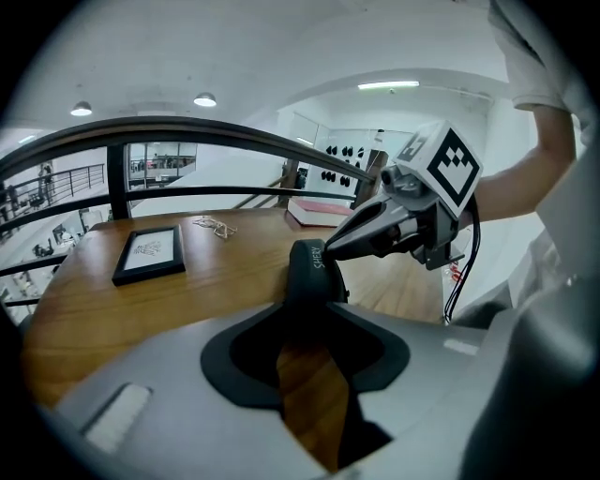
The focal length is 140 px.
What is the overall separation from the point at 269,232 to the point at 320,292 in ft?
0.808

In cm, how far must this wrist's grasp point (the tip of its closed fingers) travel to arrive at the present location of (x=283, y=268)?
12.7

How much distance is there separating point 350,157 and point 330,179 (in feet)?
2.470

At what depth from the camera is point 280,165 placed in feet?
7.515

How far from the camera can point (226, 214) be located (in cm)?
39.4

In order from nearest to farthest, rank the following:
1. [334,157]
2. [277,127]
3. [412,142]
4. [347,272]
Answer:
[412,142] → [347,272] → [334,157] → [277,127]

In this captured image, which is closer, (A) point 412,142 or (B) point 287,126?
(A) point 412,142

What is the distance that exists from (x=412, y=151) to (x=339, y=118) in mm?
4376

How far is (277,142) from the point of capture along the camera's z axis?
494mm

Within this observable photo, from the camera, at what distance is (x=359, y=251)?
15.0cm

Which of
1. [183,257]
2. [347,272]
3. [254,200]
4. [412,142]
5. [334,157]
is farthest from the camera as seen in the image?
[254,200]

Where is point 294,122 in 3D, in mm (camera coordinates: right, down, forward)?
(-147, -2767, 2853)

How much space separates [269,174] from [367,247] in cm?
240.7

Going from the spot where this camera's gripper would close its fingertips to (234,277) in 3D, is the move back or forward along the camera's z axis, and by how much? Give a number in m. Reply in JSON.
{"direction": "forward", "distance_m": 0.078}

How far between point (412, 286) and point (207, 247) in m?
0.419

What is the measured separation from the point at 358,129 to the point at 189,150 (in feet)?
16.440

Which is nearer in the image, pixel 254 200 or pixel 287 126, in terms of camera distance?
pixel 254 200

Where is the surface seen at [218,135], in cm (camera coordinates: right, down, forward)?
(-26.2, -32.5, 35.6)

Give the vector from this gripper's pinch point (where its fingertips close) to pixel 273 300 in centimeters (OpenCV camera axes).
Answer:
(-4.3, 2.7, 5.9)

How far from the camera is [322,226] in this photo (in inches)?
18.16

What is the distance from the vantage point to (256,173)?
2101mm

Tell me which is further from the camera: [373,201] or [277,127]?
[277,127]

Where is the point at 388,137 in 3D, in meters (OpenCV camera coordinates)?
(1.901, -2.172, 2.402)

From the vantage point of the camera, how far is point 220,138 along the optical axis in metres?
0.366

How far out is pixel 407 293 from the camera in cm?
22.2

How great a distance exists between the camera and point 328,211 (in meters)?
0.461

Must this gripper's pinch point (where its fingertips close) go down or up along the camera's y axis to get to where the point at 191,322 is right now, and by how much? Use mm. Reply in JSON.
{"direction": "down", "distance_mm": 36}
